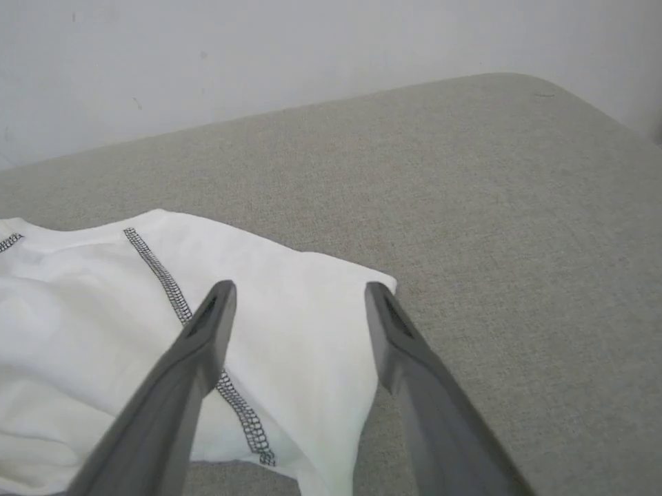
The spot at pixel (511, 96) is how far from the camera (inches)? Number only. 16
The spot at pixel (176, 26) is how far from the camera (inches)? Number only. 18
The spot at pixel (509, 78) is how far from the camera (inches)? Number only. 18
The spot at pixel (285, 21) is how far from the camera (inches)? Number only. 19
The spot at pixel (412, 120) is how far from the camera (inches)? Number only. 15
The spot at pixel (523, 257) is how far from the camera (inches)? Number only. 9
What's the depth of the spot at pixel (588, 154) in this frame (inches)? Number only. 12
